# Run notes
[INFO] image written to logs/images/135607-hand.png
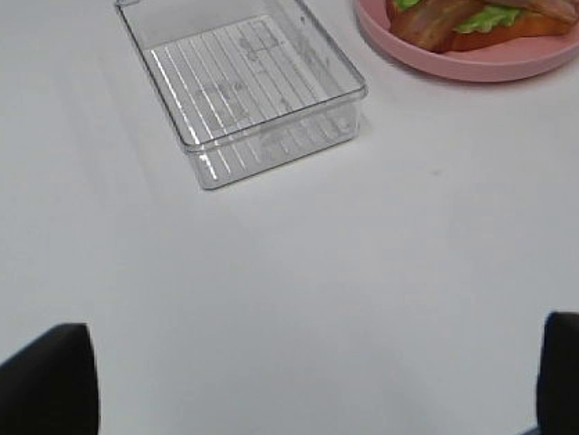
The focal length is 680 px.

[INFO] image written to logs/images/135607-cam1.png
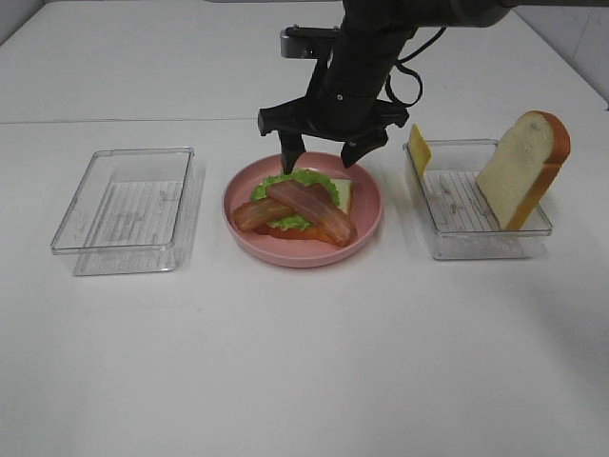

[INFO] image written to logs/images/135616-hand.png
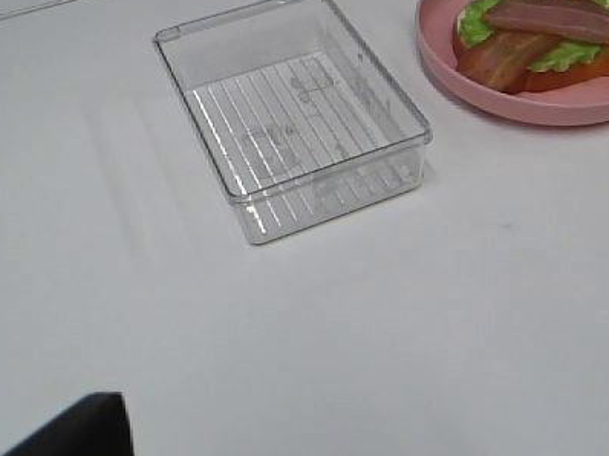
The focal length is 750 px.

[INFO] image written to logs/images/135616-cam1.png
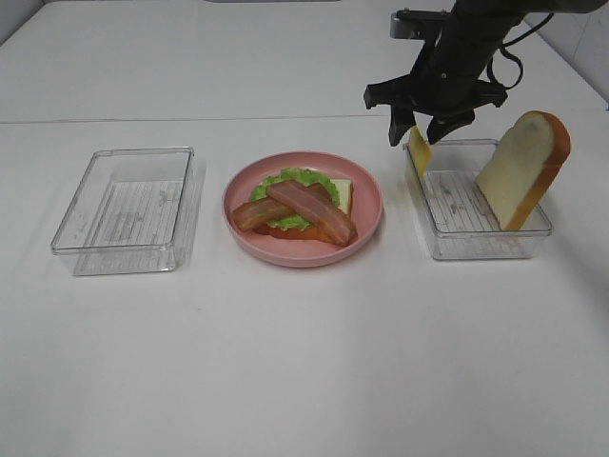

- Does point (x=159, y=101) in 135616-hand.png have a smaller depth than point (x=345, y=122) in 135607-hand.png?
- No
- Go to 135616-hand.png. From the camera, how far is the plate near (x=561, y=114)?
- About 0.498m
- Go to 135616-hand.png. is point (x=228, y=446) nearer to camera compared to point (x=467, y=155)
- Yes
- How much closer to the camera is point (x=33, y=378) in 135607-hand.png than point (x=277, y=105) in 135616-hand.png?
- 0.467m
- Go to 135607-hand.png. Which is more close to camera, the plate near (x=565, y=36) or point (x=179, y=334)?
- Point (x=179, y=334)
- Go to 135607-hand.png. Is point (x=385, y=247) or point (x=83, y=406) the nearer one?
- Point (x=83, y=406)
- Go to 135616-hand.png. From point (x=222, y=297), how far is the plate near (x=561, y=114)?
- About 0.255m
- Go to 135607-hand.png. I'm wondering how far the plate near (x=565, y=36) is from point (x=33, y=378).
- About 0.539m
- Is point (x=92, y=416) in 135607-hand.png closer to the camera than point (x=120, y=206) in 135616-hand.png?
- Yes
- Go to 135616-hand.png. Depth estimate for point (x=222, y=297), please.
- About 0.449m
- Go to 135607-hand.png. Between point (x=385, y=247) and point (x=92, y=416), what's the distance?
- About 0.325m
